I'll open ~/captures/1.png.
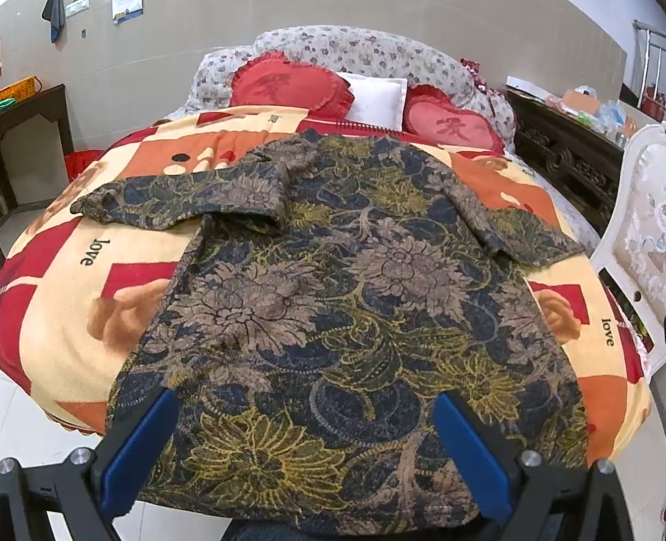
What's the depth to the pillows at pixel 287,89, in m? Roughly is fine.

I'd estimate 0.85 m.

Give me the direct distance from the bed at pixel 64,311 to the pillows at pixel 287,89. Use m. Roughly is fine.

Around 0.89 m.

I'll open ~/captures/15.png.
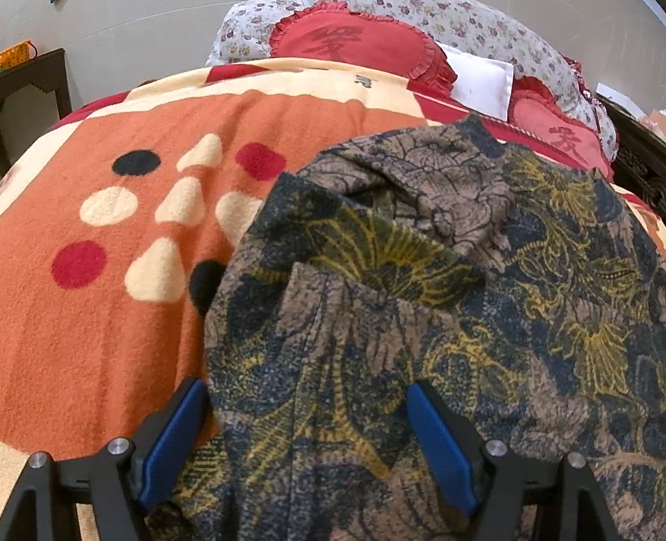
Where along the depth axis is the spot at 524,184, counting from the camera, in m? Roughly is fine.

Around 0.18 m.

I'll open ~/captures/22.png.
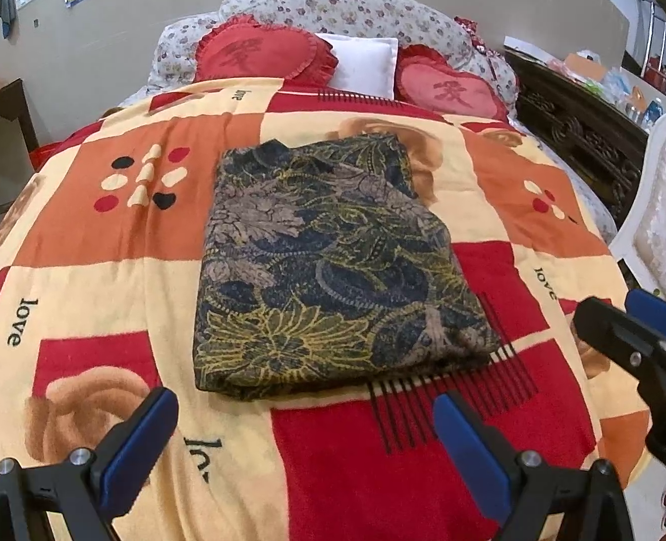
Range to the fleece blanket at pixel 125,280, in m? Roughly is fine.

I'd say 0.23 m.

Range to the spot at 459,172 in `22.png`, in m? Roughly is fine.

0.39 m or so.

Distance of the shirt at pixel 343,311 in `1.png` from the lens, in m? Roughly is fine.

Maybe 0.28 m.

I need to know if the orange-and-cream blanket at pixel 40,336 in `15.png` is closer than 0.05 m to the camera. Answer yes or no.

No.

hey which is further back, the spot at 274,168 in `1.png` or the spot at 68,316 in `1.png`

The spot at 274,168 in `1.png`, by depth.

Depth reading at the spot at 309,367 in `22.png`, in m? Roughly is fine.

About 0.18 m from the camera.

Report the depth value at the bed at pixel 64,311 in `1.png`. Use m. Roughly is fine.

The depth is 0.21 m.

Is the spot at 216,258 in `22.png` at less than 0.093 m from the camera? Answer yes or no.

No.

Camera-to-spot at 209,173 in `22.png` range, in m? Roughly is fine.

Roughly 0.34 m.

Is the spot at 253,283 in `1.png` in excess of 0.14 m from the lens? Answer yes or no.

Yes.

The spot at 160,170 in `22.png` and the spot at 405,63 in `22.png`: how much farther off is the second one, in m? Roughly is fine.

0.51 m.

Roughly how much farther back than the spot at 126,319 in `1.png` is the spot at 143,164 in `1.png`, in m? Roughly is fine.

It's 0.21 m farther away.

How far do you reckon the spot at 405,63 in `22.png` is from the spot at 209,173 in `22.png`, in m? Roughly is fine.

Approximately 0.86 m.

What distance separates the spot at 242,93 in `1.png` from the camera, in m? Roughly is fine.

About 0.89 m.

